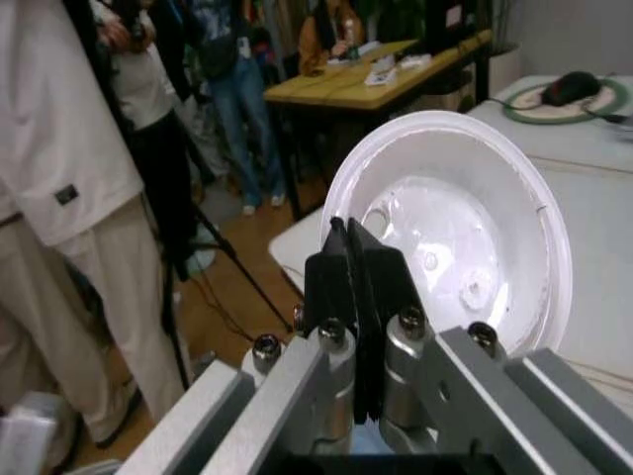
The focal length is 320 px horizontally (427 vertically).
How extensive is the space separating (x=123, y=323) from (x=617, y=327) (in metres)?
1.125

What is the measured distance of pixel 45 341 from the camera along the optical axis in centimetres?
105.6

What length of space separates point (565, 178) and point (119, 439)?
5.326 feet

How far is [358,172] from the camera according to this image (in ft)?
0.543

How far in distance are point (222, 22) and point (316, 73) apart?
27.76 inches

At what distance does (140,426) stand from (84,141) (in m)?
0.947

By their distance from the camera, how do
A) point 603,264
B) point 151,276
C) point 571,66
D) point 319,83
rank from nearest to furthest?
point 603,264, point 151,276, point 319,83, point 571,66

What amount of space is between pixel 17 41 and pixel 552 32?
2700 millimetres

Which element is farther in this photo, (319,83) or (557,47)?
(557,47)

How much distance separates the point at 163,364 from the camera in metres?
1.050

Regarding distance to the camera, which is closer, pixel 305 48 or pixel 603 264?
pixel 603 264

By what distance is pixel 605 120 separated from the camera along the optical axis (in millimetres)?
571

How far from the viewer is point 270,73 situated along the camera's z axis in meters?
2.647

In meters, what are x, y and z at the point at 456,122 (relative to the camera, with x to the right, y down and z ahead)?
(0.071, -0.043, 0.157)

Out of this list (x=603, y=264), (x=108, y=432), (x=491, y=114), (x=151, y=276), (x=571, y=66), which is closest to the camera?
(x=603, y=264)

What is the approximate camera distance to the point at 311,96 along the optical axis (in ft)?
4.940

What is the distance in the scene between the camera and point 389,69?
1.455m

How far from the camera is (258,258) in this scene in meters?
2.122

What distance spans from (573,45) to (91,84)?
8.501 feet

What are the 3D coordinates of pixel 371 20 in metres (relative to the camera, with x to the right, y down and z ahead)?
(0.464, -1.308, 2.537)

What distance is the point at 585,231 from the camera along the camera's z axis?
0.406 meters

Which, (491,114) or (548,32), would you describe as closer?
(491,114)

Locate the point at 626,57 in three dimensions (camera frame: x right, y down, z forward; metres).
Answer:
(1.800, -0.780, 1.822)
